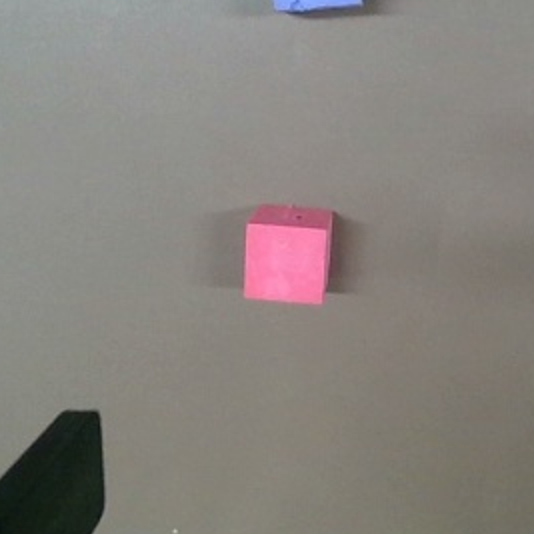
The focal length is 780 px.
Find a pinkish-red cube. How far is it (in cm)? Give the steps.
Pixel: (287, 239)
Endpoints: (247, 250), (328, 257)
Apparent size = √((328 − 247)² + (257 − 250)²) = 81 px
Physical size ≈ 6.1 cm
Depth = focal length × physical size ÷ apparent size = 780 × 6.1 ÷ 81 = 58.7 cm
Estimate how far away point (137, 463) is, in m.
0.672
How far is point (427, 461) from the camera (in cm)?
67.0
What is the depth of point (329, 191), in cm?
62.9
